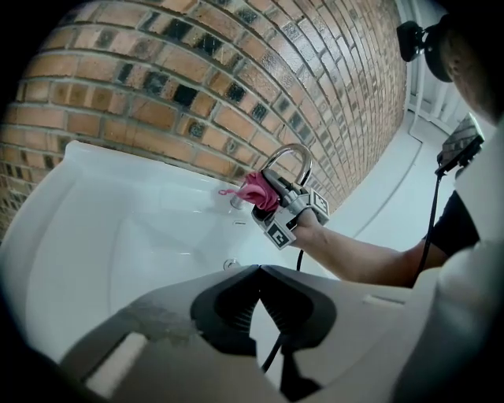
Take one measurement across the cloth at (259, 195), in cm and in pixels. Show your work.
Physical size ≈ 6.0 cm
Edges: (254, 204), (267, 182)
Size in the image = √((267 - 254)² + (204 - 182)²) = 26 px
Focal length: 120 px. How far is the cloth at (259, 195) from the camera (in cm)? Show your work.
Depth = focal length × physical size / size in the image = 120 × 6.0 / 26 = 27.7 cm
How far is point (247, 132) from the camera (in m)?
0.307
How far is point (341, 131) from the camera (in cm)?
43.7
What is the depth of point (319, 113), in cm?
34.0
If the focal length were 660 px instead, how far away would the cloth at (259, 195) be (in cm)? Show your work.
Depth = focal length × physical size / size in the image = 660 × 6.0 / 26 = 152.3 cm
